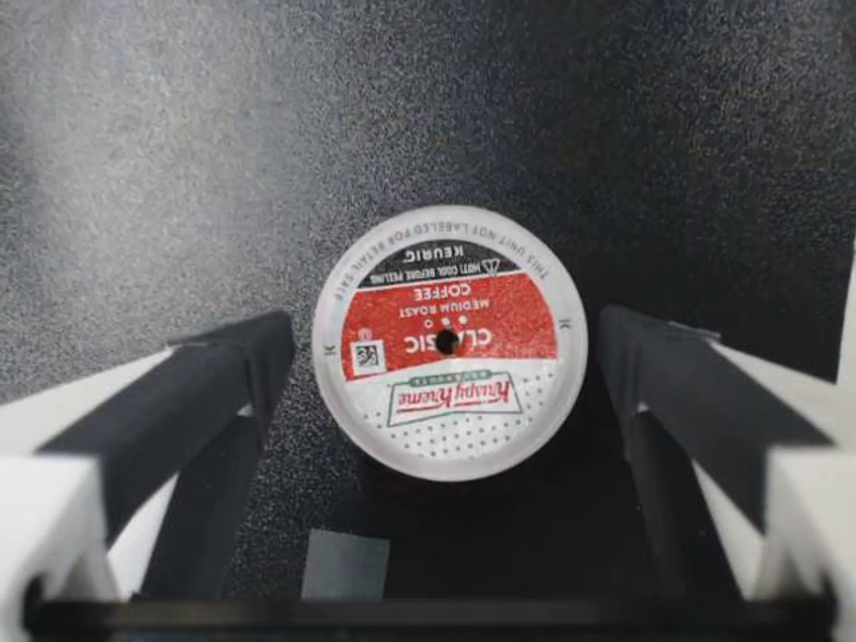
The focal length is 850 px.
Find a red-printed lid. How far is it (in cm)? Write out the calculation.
Location: (450, 337)
Edge pixels: (450, 206), (450, 480)
Span in pixels = 480 − 206 = 274 px
Actual span ≈ 5.0 cm
Distance = focal length × actual span ÷ span in pixels = 850 × 5.0 ÷ 274 = 15.5 cm
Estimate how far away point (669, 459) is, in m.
0.110
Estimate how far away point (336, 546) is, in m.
0.198
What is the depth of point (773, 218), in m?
0.193
